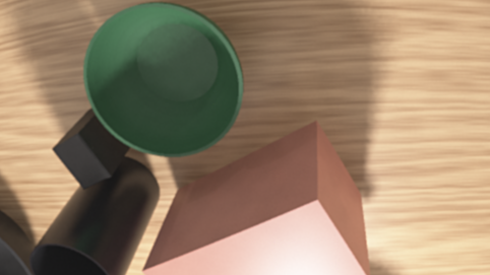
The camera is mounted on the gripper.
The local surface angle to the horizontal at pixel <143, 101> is 51 degrees.
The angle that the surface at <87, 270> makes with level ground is 90 degrees.
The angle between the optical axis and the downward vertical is 30 degrees.
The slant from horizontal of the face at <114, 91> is 62 degrees.
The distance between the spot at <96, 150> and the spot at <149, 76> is 5.1 cm.
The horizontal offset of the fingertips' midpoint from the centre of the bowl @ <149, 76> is 6.7 cm.
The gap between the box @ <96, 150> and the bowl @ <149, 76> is 0.8 cm.
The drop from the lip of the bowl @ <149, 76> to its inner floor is 3.1 cm.
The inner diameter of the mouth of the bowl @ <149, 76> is 7.7 cm.
